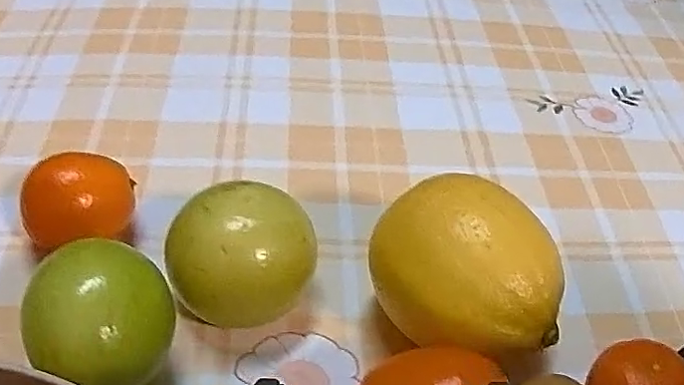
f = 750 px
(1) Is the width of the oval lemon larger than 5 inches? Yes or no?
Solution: no
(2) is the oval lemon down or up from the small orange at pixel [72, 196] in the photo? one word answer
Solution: down
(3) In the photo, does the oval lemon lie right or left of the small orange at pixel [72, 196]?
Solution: right
